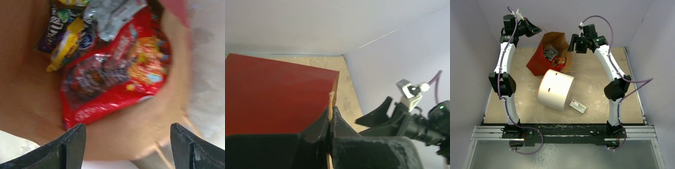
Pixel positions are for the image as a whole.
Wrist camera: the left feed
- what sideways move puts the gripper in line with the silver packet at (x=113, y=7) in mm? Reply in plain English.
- Probably 24 mm to the left.
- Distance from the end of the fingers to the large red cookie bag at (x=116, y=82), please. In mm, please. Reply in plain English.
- It's 192 mm.
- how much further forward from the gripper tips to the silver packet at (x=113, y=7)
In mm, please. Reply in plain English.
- 238 mm ahead.
